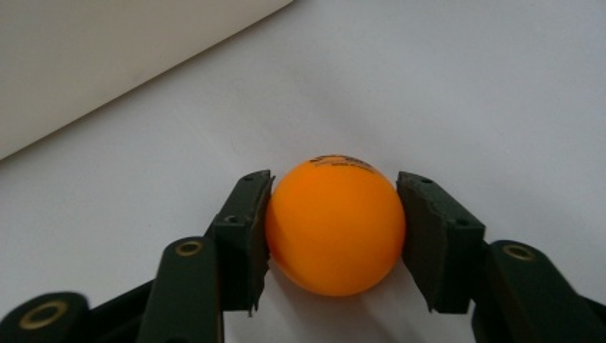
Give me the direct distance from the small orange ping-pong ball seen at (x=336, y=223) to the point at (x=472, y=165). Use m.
0.081 meters
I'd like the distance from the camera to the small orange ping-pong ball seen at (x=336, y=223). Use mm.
72 millimeters
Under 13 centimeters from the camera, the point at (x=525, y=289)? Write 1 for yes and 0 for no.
1
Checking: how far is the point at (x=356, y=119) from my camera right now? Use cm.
13.4 centimeters
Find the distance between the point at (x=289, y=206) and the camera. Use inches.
3.0 inches
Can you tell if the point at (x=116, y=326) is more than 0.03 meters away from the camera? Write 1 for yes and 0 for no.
1
